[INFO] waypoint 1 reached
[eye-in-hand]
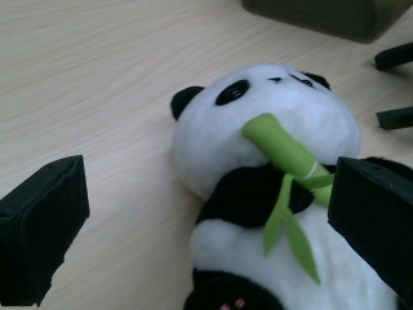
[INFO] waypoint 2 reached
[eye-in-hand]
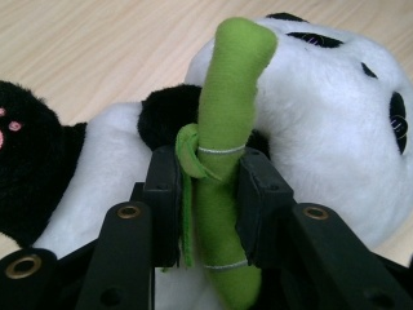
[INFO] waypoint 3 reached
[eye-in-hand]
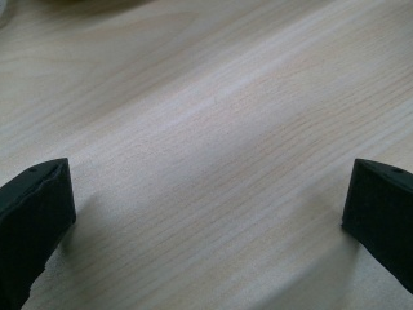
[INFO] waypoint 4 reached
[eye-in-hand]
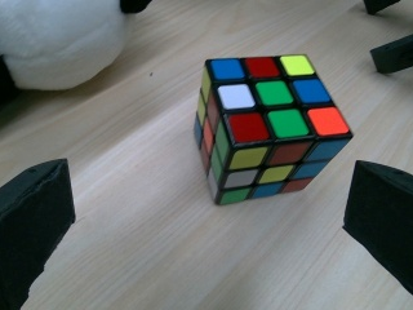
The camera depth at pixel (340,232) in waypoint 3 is 9.9 cm.
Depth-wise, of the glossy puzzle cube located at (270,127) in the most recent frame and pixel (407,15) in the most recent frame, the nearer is the glossy puzzle cube located at (270,127) in the most recent frame.
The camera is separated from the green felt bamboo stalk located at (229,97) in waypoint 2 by 8.4 cm.
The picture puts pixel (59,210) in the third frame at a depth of 7.5 cm.
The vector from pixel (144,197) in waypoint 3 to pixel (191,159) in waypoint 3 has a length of 2.3 cm.
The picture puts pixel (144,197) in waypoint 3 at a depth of 10.0 cm.
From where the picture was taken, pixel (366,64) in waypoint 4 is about 24.8 cm away.
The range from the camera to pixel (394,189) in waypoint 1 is 7.2 cm.
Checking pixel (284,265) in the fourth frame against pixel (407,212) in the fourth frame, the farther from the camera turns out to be pixel (284,265) in the fourth frame.
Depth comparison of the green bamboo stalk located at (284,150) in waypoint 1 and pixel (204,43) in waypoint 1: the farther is pixel (204,43) in waypoint 1.
